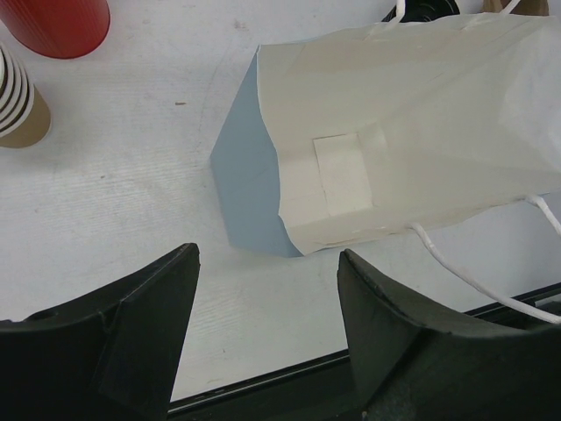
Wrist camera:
### Do you need to move left to be aligned with the red cup located at (x=57, y=21)?
[A] No
[B] Yes
[B] Yes

### What advance is still needed to bring the fingertips level with the red cup located at (x=57, y=21)?
[A] 117 millimeters
[B] 1202 millimeters
[C] 254 millimeters
[D] 552 millimeters
[C] 254 millimeters

